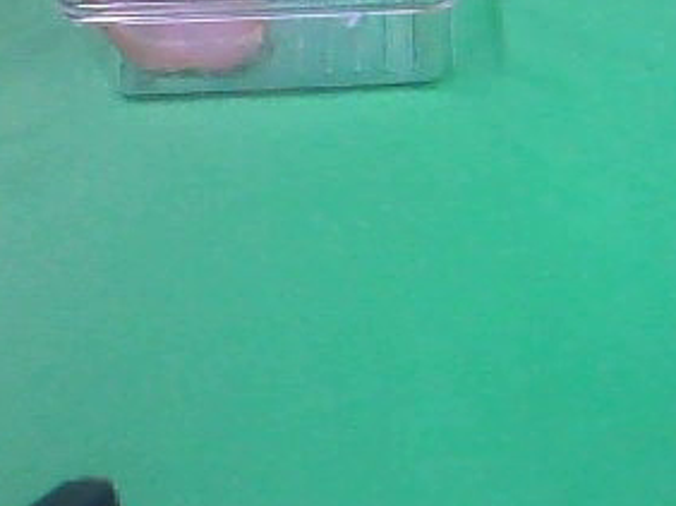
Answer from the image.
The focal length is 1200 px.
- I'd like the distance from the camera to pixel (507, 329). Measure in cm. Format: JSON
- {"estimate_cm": 38.0}
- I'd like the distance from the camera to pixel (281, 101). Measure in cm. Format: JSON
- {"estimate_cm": 44.2}
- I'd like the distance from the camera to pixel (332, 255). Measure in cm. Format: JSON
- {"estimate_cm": 40.3}
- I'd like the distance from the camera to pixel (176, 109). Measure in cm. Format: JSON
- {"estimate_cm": 44.5}
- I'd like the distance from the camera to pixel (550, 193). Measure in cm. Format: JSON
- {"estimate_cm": 40.7}
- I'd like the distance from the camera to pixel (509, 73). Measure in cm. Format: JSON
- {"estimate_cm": 43.9}
